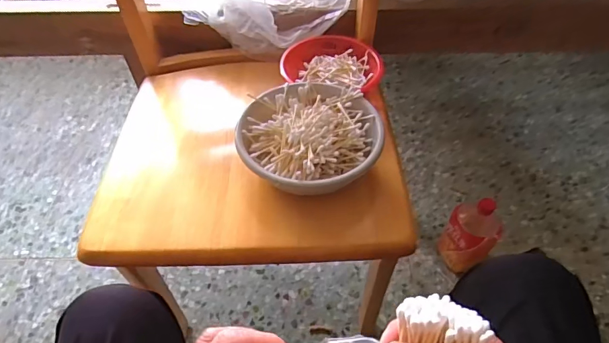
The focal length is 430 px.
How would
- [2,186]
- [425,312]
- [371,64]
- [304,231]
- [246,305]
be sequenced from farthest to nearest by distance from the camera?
1. [2,186]
2. [246,305]
3. [371,64]
4. [304,231]
5. [425,312]

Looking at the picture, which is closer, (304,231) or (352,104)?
(304,231)

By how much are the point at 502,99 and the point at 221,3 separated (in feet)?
3.05

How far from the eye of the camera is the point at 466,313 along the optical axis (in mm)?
277

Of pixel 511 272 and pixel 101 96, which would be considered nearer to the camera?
pixel 511 272

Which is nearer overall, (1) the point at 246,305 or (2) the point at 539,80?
(1) the point at 246,305

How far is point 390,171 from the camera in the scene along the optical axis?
605mm

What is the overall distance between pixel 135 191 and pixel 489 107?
1068 millimetres

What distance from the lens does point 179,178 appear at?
591 millimetres

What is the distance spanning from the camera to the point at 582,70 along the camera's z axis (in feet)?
4.49

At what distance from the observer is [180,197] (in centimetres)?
57.2

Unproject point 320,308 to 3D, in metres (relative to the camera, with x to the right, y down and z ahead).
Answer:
(0.033, 0.292, 0.905)

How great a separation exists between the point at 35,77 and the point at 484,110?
1454mm

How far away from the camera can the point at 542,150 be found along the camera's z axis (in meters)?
1.16

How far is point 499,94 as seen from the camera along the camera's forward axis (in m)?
1.30

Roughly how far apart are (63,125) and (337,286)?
95.6 centimetres

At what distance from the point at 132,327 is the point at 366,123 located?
0.38 m

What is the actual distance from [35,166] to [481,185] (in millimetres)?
1208

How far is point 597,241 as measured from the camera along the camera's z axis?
3.291 ft

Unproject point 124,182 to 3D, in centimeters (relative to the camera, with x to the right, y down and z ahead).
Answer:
(-24.8, 1.6, 58.1)

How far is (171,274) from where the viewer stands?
96.3 centimetres

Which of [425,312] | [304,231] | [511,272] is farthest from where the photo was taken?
[304,231]

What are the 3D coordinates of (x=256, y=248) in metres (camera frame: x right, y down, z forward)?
(-0.060, 0.095, 0.528)
